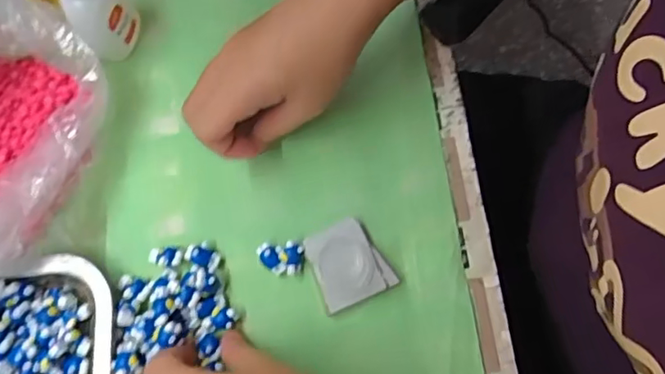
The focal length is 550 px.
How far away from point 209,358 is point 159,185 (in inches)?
4.77

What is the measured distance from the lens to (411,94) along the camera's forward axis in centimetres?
38.3

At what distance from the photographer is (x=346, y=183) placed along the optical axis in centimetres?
36.8

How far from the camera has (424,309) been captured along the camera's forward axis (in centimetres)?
35.3

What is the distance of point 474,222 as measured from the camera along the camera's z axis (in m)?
0.36

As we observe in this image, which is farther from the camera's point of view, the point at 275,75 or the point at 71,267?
the point at 71,267

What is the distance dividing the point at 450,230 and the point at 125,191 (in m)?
0.22

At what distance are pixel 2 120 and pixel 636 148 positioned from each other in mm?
378

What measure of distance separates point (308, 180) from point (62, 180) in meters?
0.15

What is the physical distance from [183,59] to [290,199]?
0.13 meters

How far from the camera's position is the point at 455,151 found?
0.37m

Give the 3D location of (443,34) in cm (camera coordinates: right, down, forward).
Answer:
(7.6, -10.5, 38.1)

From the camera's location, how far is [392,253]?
1.178 ft

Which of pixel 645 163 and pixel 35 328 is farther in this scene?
pixel 35 328

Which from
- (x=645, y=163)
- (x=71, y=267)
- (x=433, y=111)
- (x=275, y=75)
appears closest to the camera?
(x=645, y=163)

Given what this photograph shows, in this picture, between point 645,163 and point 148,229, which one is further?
point 148,229

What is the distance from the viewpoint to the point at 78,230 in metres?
0.36

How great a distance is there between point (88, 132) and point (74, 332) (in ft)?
0.41

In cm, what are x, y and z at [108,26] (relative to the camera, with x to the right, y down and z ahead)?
(-15.1, -10.8, 37.3)

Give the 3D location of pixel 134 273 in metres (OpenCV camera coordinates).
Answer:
(-0.131, 0.057, 0.367)

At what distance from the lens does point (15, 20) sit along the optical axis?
36.1 centimetres

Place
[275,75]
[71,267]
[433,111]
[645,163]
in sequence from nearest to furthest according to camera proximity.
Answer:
[645,163] < [275,75] < [71,267] < [433,111]

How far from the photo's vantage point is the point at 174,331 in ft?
1.08
